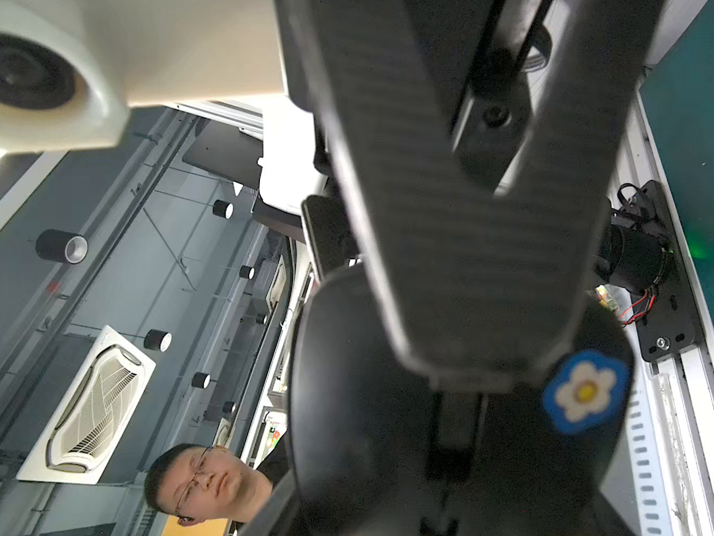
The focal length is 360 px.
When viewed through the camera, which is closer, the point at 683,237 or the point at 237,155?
the point at 683,237

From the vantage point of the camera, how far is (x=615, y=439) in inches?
2.30

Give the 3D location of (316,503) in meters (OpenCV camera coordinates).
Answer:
(-0.007, 0.042, 0.071)

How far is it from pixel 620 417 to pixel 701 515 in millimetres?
345

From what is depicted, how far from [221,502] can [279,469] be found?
14.1 cm

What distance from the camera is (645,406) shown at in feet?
1.073

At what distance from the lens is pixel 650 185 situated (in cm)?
37.9

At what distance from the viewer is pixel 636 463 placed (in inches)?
12.65

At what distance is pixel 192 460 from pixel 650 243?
1.055 m

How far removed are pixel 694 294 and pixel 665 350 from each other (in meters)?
0.059

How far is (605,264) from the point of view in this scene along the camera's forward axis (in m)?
0.327

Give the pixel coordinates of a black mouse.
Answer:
(488, 454)

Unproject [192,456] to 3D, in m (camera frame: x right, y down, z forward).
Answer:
(-0.393, 0.436, 0.976)

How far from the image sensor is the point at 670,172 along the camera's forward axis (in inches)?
14.35

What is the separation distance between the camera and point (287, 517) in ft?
0.276

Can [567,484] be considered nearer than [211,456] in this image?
Yes

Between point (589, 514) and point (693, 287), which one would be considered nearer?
point (589, 514)

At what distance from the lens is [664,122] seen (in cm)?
39.4
